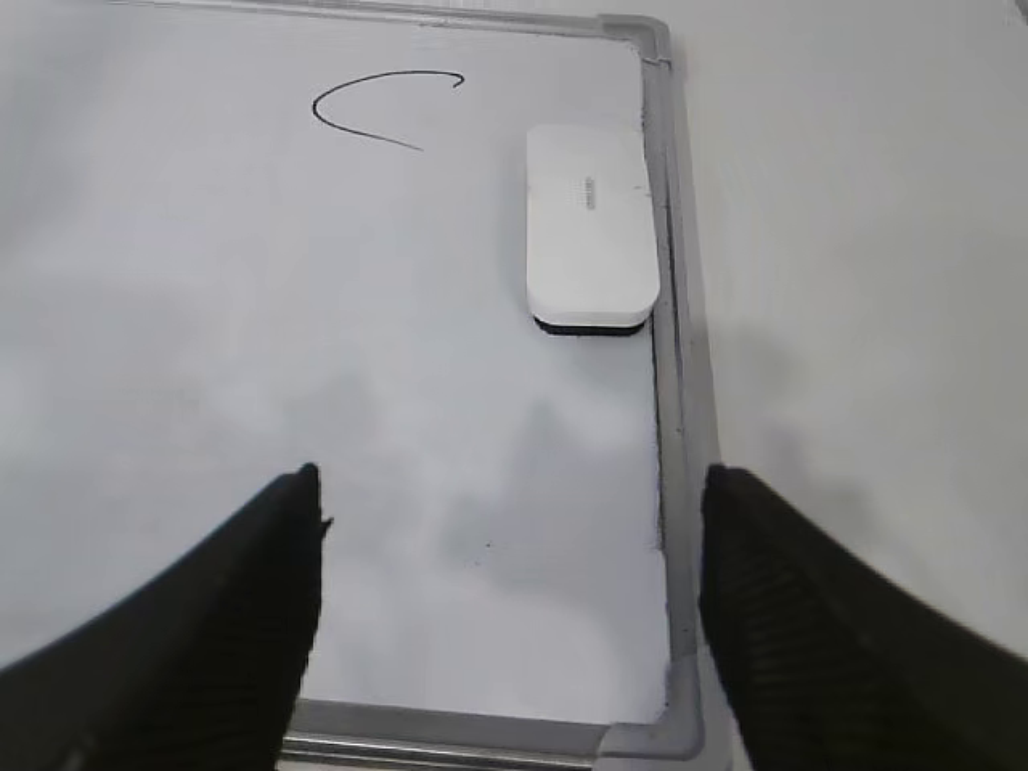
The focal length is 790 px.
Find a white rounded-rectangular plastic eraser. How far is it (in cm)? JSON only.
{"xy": [595, 269], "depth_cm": 36.3}
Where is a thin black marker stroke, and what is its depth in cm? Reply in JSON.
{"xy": [402, 73], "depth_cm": 48.9}
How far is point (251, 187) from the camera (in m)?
0.426
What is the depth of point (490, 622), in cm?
29.9
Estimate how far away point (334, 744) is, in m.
0.276
